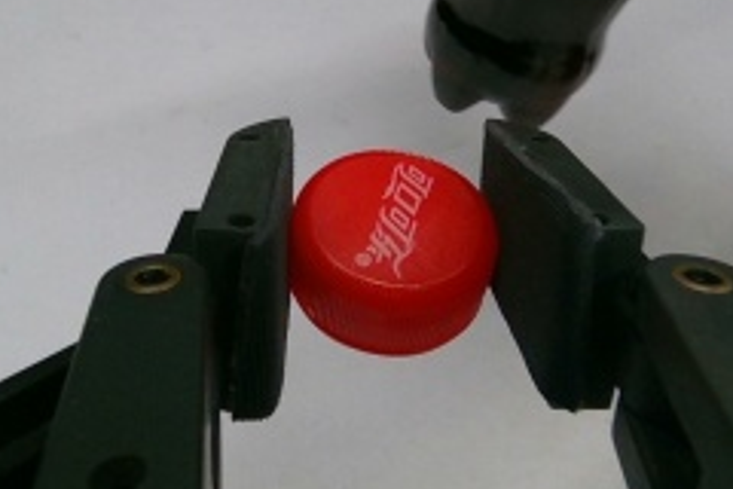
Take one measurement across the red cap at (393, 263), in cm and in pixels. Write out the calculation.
Real size ≈ 3.2 cm
Edges: (393, 154), (393, 352)
Size in pixels = 352 - 154 = 198 px
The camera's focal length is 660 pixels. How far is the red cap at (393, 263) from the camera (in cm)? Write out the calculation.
Distance = focal length * real size / size in pixels = 660 * 3.2 / 198 = 10.7 cm
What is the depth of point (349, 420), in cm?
21.9
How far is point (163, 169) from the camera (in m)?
0.279
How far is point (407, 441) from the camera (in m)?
0.218
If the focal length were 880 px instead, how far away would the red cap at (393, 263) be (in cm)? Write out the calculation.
Distance = focal length * real size / size in pixels = 880 * 3.2 / 198 = 14.2 cm
